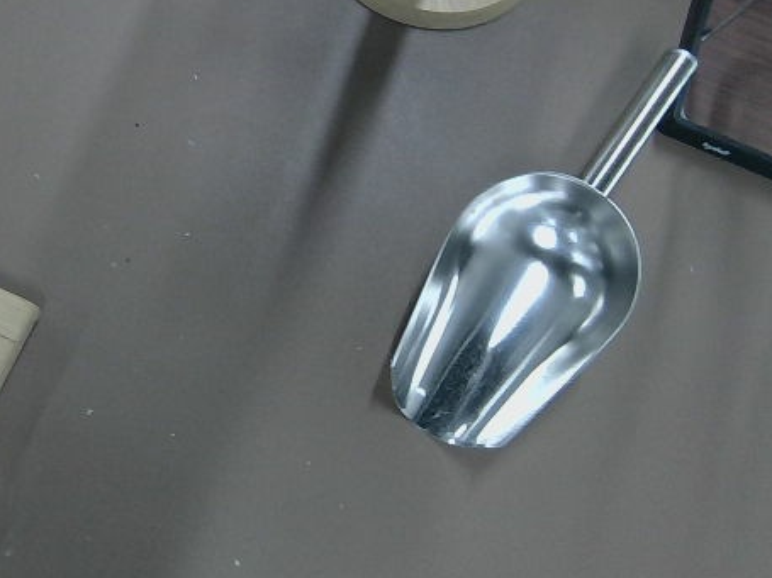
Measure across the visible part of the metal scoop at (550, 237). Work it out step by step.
Real size: about 9.2 cm
Opposite edges: (497, 185), (628, 315)
Size in the image = sqrt((628 - 497)^2 + (315 - 185)^2) = 185 px
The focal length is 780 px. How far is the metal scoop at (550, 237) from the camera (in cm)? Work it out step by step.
Distance from the camera = focal length * real size / size in the image = 780 * 9.2 / 185 = 38.8 cm
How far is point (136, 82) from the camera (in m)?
0.439
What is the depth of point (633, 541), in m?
0.403
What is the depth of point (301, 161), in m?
0.437
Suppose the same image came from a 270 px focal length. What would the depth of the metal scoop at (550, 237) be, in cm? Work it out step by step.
Distance from the camera = focal length * real size / size in the image = 270 * 9.2 / 185 = 13.4 cm
